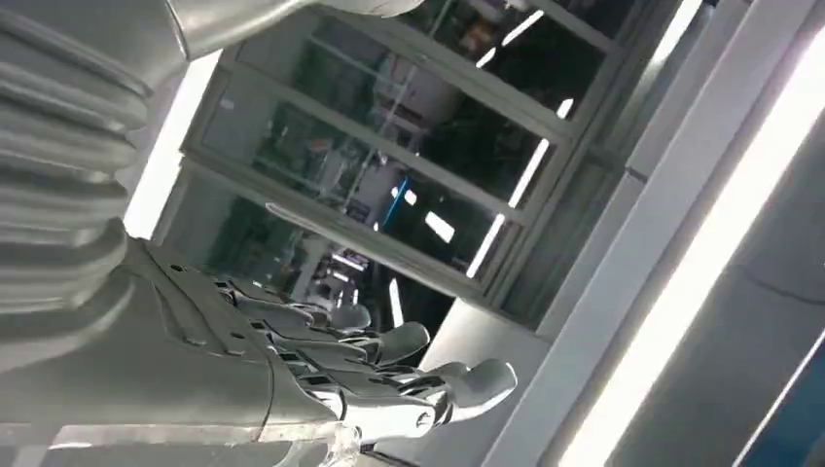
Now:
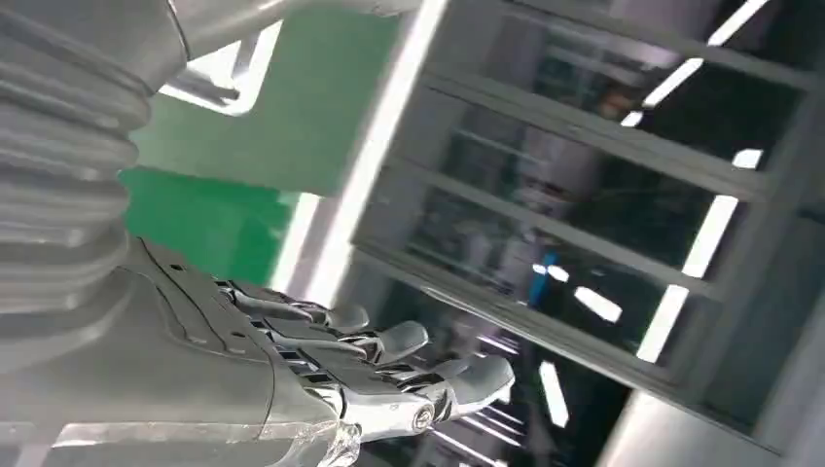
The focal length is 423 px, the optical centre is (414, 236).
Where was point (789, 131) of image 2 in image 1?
[594, 89]
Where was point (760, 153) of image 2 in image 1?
[571, 104]
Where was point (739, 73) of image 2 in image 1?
[567, 30]
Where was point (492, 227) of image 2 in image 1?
[345, 148]
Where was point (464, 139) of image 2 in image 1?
[319, 50]
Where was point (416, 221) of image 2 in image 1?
[265, 134]
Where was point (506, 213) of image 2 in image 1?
[357, 135]
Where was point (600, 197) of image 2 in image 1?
[443, 128]
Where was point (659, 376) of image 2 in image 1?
[474, 288]
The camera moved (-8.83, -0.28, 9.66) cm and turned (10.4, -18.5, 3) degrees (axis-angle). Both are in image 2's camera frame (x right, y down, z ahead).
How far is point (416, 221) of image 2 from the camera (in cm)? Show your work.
Same point in image 1: (265, 134)
Lens distortion: small
Corrected for the turn = (265, 134) rotated by (-10.4, 18.5, -3) degrees = (407, 221)
Parallax in x = 407 - 416 = -9 px, too small to triangulate
Depth by eye ~ 297.0 cm
